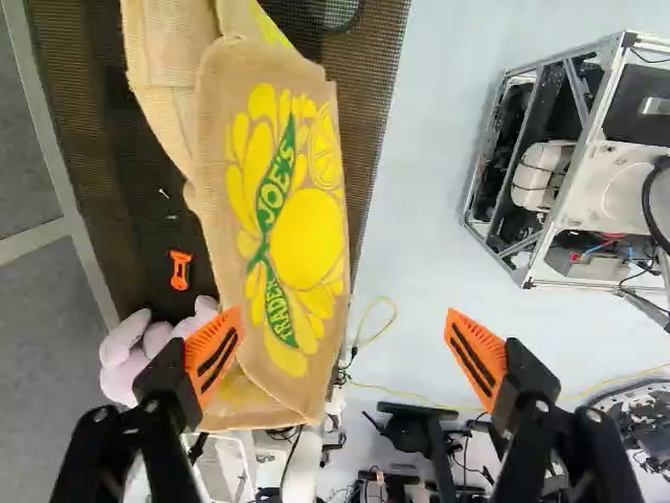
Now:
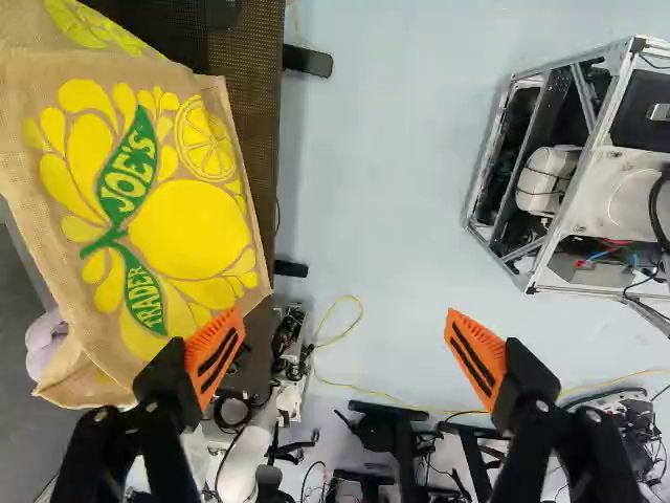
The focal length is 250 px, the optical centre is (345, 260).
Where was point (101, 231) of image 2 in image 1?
[257, 244]
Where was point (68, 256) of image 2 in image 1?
[239, 272]
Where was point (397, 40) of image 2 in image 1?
[446, 41]
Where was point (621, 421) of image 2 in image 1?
[649, 413]
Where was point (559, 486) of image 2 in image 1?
hidden
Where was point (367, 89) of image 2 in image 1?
[414, 90]
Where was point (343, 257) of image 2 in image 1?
[380, 258]
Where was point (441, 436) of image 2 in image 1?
[470, 434]
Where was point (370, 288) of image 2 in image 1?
[405, 289]
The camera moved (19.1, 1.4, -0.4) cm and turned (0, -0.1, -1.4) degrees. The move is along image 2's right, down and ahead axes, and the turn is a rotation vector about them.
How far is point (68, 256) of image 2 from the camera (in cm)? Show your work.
Same point in image 1: (239, 272)
Lens distortion: too large to triangulate
Estimated depth ≈ 26.1 cm
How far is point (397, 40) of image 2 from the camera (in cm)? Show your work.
Same point in image 1: (446, 41)
Lens distortion: small
Without the rotation = (446, 41) rotated by (0, 0.1, 1.4) degrees = (452, 43)
Parallax in x = 452 - 397 = 55 px
Pixels from centre = 452 - 345 = 107 px
Depth = (focal length × move right - pixels from centre × move ahead) / parallax = (250 × 19.1 - 107 × (-0.4)) / 55 = (4775 - (-42.8)) / 55 = 4817.8 / 55 = 87.6 cm
